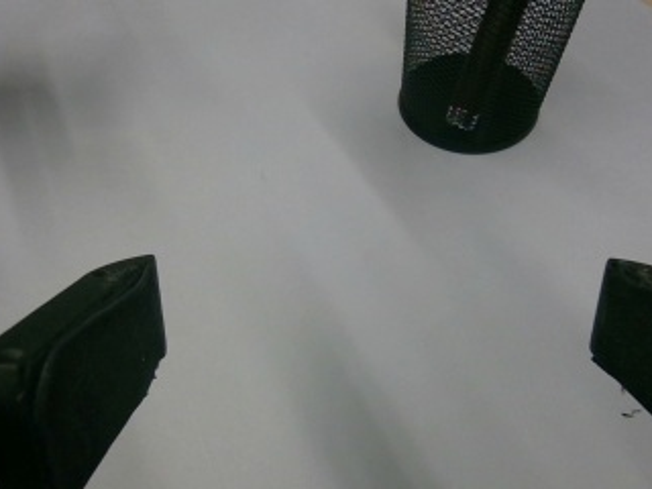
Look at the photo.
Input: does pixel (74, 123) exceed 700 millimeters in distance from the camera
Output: No
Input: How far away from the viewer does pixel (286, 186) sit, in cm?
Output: It's about 24.9 centimeters away.
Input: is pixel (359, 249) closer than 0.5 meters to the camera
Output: Yes
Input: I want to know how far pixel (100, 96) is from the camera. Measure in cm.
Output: I'd estimate 30.7 centimeters.
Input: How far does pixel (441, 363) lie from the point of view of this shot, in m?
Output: Somewhere near 0.190 meters.
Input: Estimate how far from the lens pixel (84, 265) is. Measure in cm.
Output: 23.5 centimeters.
